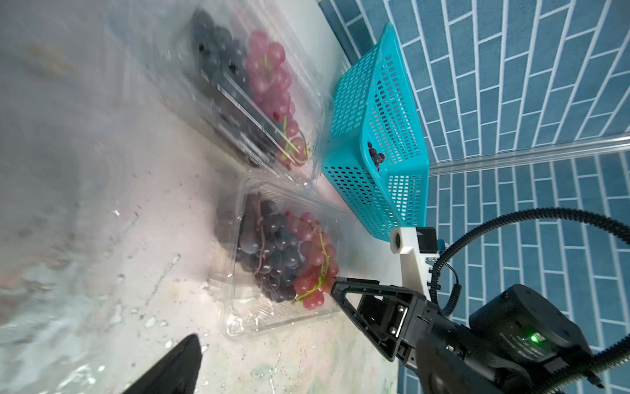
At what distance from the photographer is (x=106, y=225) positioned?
160mm

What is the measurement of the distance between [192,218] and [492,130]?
0.810m

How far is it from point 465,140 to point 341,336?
2.225ft

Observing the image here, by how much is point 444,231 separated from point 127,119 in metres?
0.860

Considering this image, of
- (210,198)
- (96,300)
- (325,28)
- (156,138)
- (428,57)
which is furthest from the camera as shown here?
(428,57)

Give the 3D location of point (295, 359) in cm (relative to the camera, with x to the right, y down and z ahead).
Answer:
(-1.7, 19.7, 31.5)

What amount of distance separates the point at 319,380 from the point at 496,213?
0.708m

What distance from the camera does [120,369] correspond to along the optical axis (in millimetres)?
165

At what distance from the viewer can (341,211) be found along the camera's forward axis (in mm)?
429

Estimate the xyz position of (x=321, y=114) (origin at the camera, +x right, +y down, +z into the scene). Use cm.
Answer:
(2.3, -15.6, 38.0)

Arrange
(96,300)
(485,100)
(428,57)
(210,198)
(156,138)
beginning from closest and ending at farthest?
(96,300) → (156,138) → (210,198) → (428,57) → (485,100)

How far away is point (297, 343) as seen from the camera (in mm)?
321

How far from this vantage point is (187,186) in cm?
20.4

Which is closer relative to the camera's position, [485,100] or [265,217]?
[265,217]

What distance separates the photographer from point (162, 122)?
18.9cm

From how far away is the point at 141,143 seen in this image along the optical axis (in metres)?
0.177

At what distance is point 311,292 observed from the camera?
232 mm

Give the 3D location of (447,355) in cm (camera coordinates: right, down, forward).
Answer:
(5.0, 4.8, 7.8)

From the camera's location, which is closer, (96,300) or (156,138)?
(96,300)

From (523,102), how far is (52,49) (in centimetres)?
80.5

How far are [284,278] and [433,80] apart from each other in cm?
56.8

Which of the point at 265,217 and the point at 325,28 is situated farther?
the point at 325,28

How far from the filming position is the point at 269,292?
0.679ft
